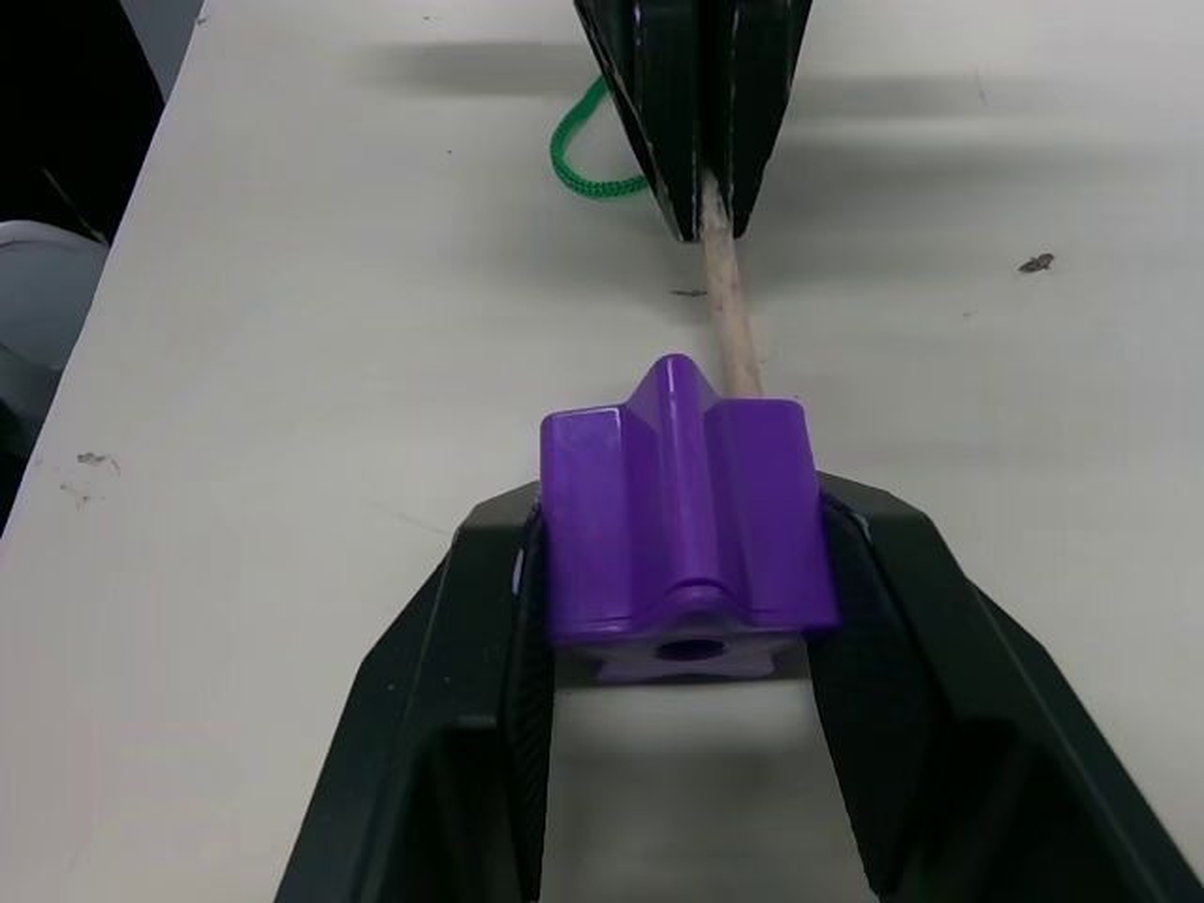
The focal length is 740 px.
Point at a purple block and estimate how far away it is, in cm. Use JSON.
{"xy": [687, 555], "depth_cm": 6.8}
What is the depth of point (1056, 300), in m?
0.116
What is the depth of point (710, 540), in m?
0.069
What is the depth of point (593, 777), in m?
0.086
